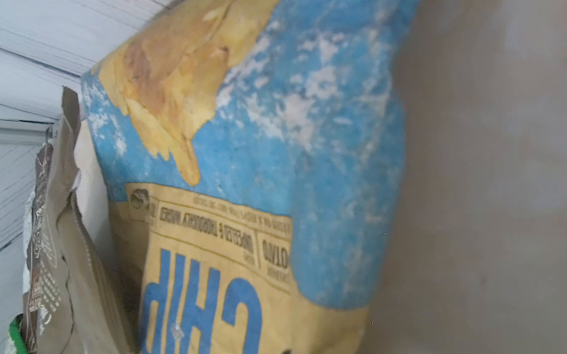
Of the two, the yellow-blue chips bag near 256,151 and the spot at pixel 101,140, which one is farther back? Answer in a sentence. Given the yellow-blue chips bag near 256,151 and the spot at pixel 101,140, the farther one from the lens is the spot at pixel 101,140.
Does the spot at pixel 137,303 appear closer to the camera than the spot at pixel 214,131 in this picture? Nope.
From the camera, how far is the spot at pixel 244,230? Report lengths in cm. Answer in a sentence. The range from the camera to the spot at pixel 244,230 is 11.7cm.
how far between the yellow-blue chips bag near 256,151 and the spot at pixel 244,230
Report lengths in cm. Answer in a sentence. As the crow flies, the yellow-blue chips bag near 256,151 to the spot at pixel 244,230 is 3.3cm.
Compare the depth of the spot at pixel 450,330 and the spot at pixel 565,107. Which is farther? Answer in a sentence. Given the spot at pixel 450,330 and the spot at pixel 565,107, the farther one from the lens is the spot at pixel 450,330.
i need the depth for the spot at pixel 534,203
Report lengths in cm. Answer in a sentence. The spot at pixel 534,203 is at a depth of 7.7cm.
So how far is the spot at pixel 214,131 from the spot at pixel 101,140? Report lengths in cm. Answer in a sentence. The 3D distance between the spot at pixel 214,131 and the spot at pixel 101,140 comes to 11.9cm.
